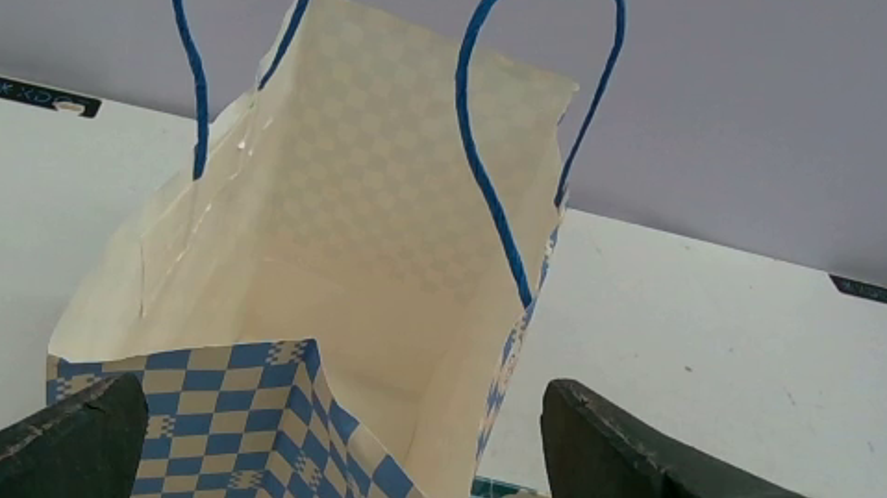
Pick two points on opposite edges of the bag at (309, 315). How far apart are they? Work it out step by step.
True size ≈ 14.4 cm
Edge pixels: (106, 251), (507, 377)
Size in the image = √((507 - 106)² + (377 - 251)²) = 420 px
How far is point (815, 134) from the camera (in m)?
0.757
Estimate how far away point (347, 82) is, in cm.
41.1
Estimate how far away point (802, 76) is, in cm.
71.1
